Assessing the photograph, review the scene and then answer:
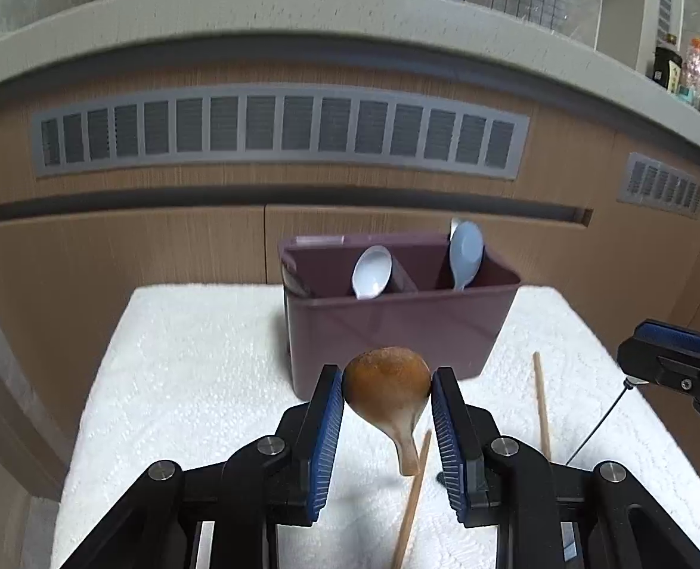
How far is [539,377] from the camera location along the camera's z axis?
319 mm

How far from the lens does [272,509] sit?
2.65 inches

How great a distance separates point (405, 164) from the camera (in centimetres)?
37.4

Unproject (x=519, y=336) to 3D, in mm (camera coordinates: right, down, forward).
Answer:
(189, 59, 377)

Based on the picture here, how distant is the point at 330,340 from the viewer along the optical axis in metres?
0.248

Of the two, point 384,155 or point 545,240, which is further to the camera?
point 545,240

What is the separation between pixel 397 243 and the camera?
0.311 m

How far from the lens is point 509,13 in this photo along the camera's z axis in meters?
0.713

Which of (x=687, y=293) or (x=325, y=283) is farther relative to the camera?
(x=687, y=293)

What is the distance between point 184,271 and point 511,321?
0.392m

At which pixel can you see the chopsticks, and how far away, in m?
(408, 526), 0.201 m

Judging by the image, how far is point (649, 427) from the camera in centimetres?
25.7

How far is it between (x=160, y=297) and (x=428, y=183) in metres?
0.330

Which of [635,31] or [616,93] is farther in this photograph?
[635,31]

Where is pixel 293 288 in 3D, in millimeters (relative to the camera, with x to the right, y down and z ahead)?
(-37, 3, 236)

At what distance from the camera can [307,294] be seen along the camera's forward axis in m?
0.233

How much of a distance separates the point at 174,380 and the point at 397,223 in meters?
0.287

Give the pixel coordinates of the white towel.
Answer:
(194, 371)

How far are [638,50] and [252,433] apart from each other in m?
1.174

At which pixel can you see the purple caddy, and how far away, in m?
[396, 329], 0.258 m
